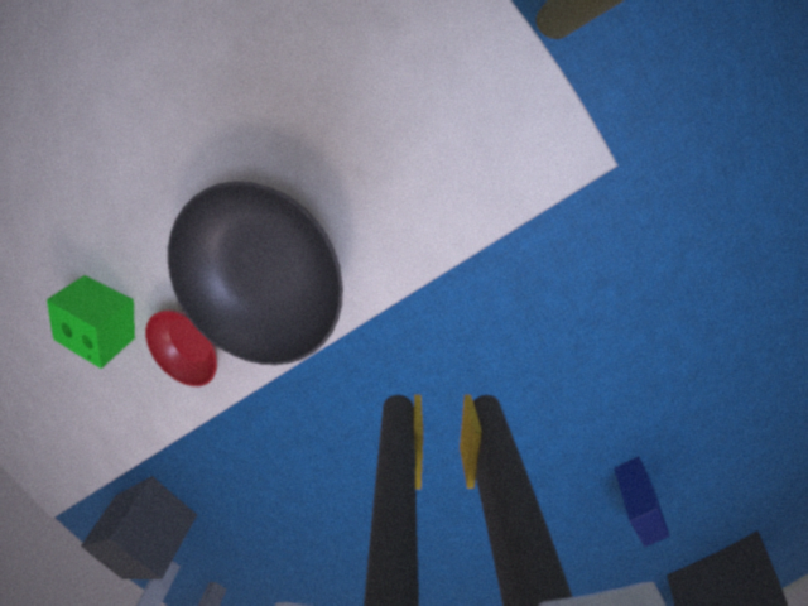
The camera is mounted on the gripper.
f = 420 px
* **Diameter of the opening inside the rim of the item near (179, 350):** 8.9 cm
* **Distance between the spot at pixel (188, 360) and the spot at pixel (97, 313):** 11.8 cm
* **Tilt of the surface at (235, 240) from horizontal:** 2 deg
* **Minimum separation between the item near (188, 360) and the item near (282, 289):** 1.5 cm
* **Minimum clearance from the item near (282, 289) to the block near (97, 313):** 10.8 cm
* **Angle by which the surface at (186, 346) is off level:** 0 deg
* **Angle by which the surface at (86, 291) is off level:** 90 deg
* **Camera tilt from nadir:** 28 deg
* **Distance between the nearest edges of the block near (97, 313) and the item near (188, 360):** 3.8 cm
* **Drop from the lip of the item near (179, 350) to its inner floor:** 2.1 cm
